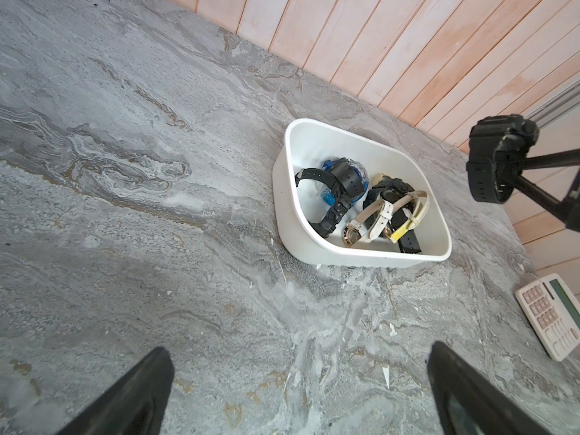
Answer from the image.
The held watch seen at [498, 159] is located 25.0 cm from the end effector's fingertips.
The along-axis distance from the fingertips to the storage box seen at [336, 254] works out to 13.6 cm.
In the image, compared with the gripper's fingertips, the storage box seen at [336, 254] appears higher.
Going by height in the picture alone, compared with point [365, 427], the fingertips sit higher.
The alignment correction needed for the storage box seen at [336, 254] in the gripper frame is 3.4 cm to the right and 5.8 cm down.
